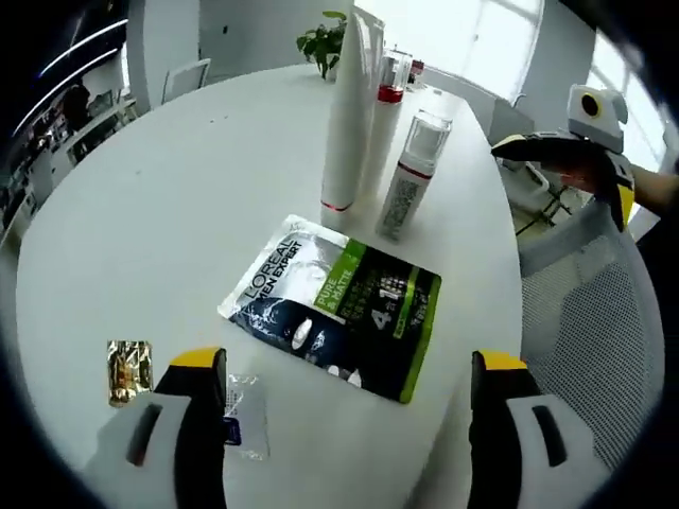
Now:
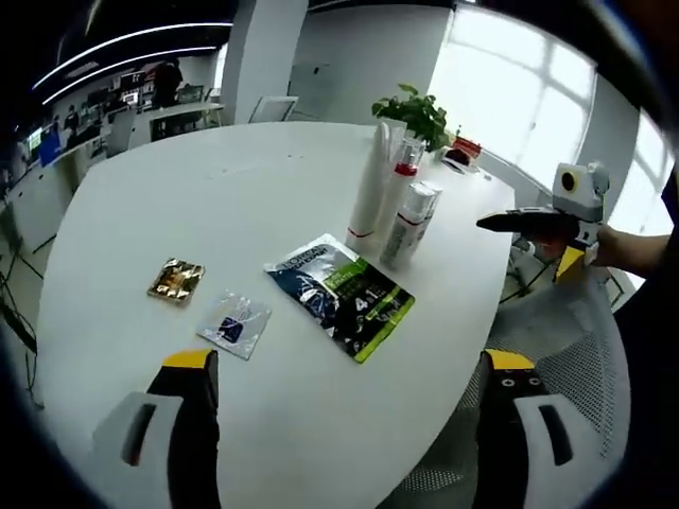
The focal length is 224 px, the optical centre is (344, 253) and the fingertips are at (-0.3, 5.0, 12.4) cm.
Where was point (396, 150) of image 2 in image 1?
[379, 64]
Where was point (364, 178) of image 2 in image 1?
[338, 116]
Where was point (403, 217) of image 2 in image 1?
[409, 169]
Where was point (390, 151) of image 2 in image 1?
[375, 66]
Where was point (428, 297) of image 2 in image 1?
[451, 267]
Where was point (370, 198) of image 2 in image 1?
[352, 146]
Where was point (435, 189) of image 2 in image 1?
[444, 118]
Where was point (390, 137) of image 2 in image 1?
[373, 45]
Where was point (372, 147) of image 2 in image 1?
[347, 67]
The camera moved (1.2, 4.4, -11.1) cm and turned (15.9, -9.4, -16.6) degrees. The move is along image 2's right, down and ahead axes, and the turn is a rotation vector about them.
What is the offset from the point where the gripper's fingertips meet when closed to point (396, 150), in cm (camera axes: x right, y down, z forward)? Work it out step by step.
Same point in image 1: (379, 64)
Lens distortion: too large to triangulate
Estimated depth ≈ 24.3 cm
Right of the camera ≈ 6.2 cm
Down from the camera ≈ -12.4 cm
From the fingertips = (right, down, depth) − fingertips = (6.2, -12.4, 24.3) − (-0.3, 5.0, 12.4) = (6.5, -17.4, 11.9) cm
Would closing now pinch that exact spot? no
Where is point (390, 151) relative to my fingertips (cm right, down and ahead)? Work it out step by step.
Same point in image 1: (375, 66)
Lens distortion: too large to triangulate
Estimated depth ≈ 23.6 cm
Right of the camera ≈ 5.4 cm
Down from the camera ≈ -11.8 cm
From the fingertips = (right, down, depth) − fingertips = (5.4, -11.8, 23.6) − (-0.3, 5.0, 12.4) = (5.7, -16.8, 11.2) cm
Would closing now pinch that exact spot? no
